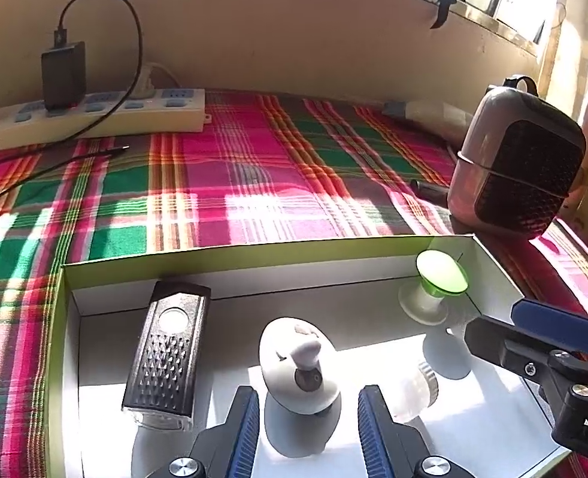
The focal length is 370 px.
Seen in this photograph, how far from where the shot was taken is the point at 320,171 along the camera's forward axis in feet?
1.063

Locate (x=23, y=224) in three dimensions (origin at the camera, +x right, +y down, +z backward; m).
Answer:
(-0.189, -0.019, -0.208)

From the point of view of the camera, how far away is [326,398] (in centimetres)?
14.2

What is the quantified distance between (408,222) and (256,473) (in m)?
0.228

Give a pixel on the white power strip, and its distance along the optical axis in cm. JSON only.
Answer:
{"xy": [93, 120], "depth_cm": 31.0}

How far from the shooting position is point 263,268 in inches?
7.28

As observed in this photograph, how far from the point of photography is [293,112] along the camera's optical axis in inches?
17.48

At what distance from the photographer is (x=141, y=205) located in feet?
0.792

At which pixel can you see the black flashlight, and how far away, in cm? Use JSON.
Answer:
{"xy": [169, 354], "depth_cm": 13.3}

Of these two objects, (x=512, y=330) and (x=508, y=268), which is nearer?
(x=512, y=330)

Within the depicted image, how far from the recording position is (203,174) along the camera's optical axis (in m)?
0.285

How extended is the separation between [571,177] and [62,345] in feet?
1.251

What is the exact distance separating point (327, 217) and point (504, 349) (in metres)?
0.166

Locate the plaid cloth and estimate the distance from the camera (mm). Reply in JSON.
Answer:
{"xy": [200, 183], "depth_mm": 274}

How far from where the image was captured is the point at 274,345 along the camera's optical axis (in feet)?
0.484

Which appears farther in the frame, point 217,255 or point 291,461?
point 217,255

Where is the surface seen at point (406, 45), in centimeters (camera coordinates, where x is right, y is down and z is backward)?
(16.1, -29.7, -48.4)

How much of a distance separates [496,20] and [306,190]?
52.0 cm

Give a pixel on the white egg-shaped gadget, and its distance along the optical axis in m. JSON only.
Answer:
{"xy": [299, 366], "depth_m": 0.142}

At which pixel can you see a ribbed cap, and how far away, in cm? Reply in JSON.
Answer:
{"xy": [413, 393], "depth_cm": 13.7}

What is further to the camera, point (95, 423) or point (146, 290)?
point (146, 290)

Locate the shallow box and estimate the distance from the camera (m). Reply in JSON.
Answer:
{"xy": [66, 375], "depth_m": 0.120}

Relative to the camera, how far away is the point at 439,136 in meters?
0.475
